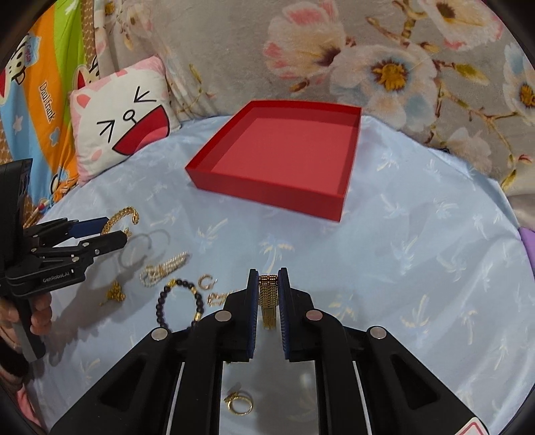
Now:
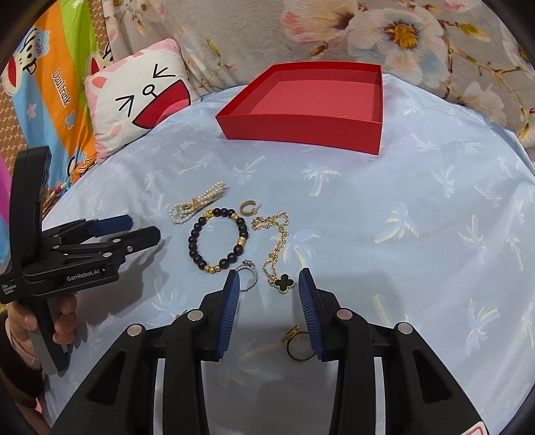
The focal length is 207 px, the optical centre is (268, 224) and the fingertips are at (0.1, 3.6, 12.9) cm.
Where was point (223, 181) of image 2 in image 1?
[185, 251]
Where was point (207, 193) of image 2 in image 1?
[171, 263]
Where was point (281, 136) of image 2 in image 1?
[246, 195]
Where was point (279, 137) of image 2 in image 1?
[245, 195]
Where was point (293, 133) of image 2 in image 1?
[257, 194]
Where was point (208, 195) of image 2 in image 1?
[172, 265]
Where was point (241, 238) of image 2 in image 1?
[197, 313]
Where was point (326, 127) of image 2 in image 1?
[288, 196]
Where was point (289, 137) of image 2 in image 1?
[254, 197]
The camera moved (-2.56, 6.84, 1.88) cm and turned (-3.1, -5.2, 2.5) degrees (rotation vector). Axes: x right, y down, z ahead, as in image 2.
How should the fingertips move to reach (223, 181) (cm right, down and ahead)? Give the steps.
Match in image 1: (185, 251)
Lens distortion: small
Without the rotation = (185, 251) rotated by (3.1, 5.2, -2.5) degrees = (207, 242)
Shift in y = 242 − 181 = 61 px
Pixels from centre = 242 − 224 = 18 px
Depth = (focal length × move down − pixels from centre × move ahead) / shift = (207 × 6.84 − 18 × 1.88) / 61 = (1415.88 − 33.84) / 61 = 1382.04 / 61 = 22.7 cm
Right of the camera ≈ -5.2 cm
Down from the camera ≈ -4.9 cm
Offset = (right, down, depth) − fingertips = (-5.2, -4.9, 22.7) − (0.1, 3.6, 12.9) = (-5.3, -8.5, 9.8) cm
Would closing now pinch that exact spot? no
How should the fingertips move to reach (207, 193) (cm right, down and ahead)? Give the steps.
Match in image 1: (171, 263)
Lens distortion: too large to triangulate
Depth by eye ≈ 21.3 cm
Right of the camera ≈ -6.5 cm
Down from the camera ≈ -3.4 cm
Offset = (right, down, depth) − fingertips = (-6.5, -3.4, 21.3) − (0.1, 3.6, 12.9) = (-6.6, -7.0, 8.4) cm
Would closing now pinch that exact spot? no
